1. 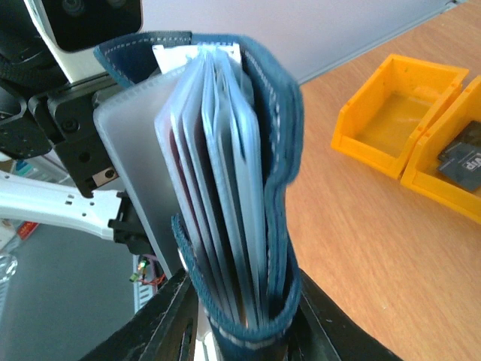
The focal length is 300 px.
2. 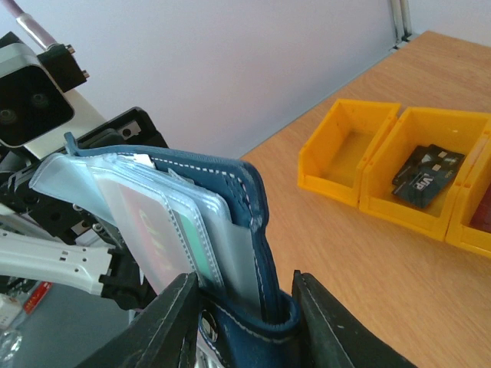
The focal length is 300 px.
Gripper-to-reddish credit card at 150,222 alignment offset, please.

In the wrist camera view, aligning the jaws with the reddish credit card at 150,222 takes a move of 35 mm left and 10 mm up.

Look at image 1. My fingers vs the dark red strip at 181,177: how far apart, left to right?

The lateral shift required before the jaws line up with the dark red strip at 181,177 is 14 mm left.

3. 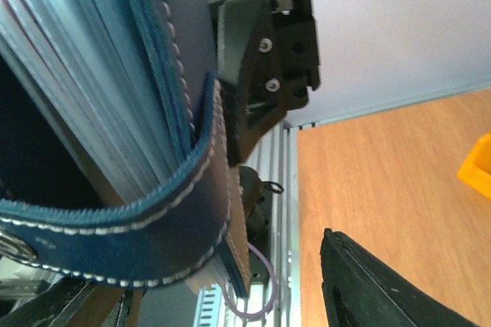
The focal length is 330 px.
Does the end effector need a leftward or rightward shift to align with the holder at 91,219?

Relative to the end effector, the holder at 91,219 falls on the left.

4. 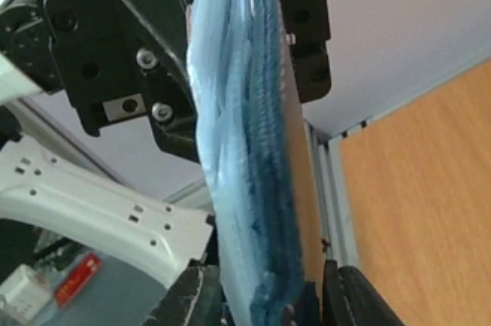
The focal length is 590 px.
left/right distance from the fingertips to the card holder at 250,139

The lateral offset of the card holder at 250,139 from the gripper fingertips is 3 mm left.

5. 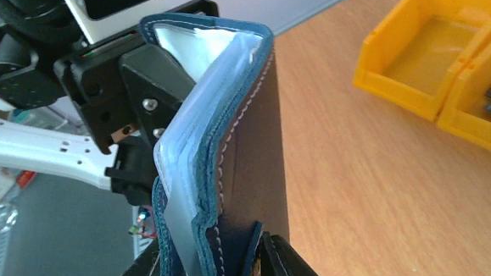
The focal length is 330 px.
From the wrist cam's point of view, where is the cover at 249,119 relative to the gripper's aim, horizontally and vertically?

To center the cover at 249,119 on the tool axis, the gripper moves 7 mm right and 41 mm up.

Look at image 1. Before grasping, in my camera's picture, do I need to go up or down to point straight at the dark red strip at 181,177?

To aim directly at the dark red strip at 181,177, the end effector must shift, in its own camera frame, up.

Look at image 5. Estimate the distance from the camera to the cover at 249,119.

Judging by eye, the cover at 249,119 is 78 mm from the camera.

